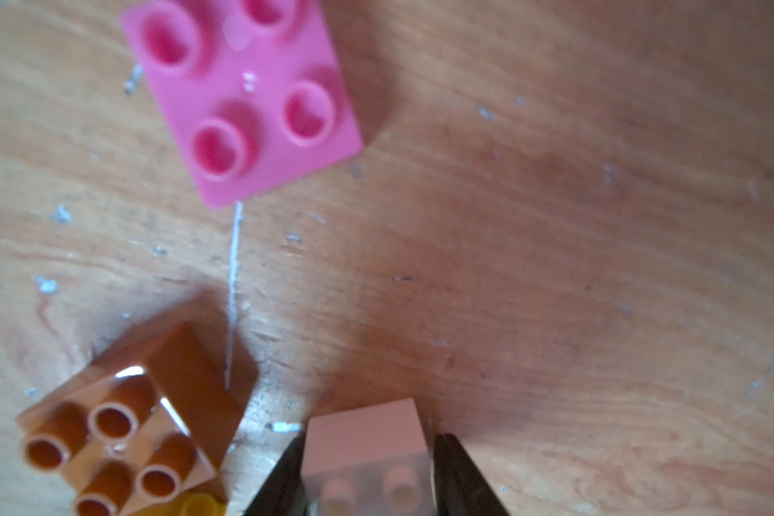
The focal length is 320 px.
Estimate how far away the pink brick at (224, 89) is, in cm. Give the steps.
Actual size ≈ 3.2 cm
Edge pixels: (162, 113), (333, 48)
Size in the image = √((333 - 162)² + (113 - 48)²) = 183 px
Depth = focal length × actual size / size in the image = 320 × 3.2 / 183 = 5.6 cm
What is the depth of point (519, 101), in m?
0.078
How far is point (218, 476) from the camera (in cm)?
9.9
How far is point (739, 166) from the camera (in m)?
0.087
